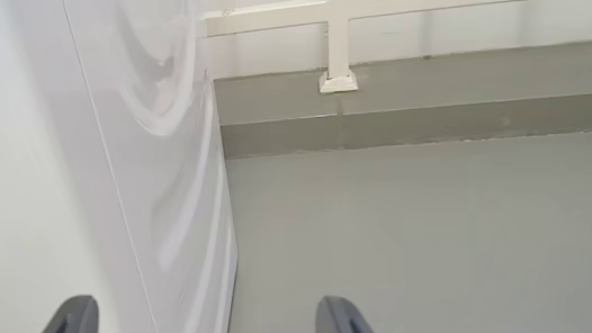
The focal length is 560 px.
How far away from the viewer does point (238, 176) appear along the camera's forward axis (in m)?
1.04

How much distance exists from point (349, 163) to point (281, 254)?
0.941 feet

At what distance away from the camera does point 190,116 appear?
1.730 ft

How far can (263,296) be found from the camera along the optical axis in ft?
2.43

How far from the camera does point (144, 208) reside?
0.36m

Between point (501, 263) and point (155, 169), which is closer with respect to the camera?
point (155, 169)

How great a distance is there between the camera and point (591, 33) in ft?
3.94

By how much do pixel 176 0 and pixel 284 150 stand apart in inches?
23.70

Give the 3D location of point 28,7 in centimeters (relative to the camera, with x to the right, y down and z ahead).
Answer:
(-11.2, -6.8, 22.5)

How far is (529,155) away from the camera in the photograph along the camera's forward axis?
1.02 m

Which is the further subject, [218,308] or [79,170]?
[218,308]

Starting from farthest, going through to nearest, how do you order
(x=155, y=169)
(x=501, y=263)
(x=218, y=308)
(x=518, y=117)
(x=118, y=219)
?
1. (x=518, y=117)
2. (x=501, y=263)
3. (x=218, y=308)
4. (x=155, y=169)
5. (x=118, y=219)

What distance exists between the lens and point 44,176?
24.7 centimetres

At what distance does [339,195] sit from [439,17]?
17.60 inches

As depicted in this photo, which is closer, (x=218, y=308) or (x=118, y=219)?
(x=118, y=219)

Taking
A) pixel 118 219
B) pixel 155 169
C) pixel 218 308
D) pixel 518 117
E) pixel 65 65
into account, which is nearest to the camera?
pixel 65 65

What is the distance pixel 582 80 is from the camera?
3.570ft

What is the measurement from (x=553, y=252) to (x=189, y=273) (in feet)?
1.74

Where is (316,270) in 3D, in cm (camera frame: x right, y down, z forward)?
(2.8, 14.7, 78.4)

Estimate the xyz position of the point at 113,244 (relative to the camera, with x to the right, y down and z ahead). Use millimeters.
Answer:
(-101, 44, 296)

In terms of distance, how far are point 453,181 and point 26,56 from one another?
835 mm

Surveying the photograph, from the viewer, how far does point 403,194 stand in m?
0.95

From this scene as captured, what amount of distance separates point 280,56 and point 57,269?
0.92m
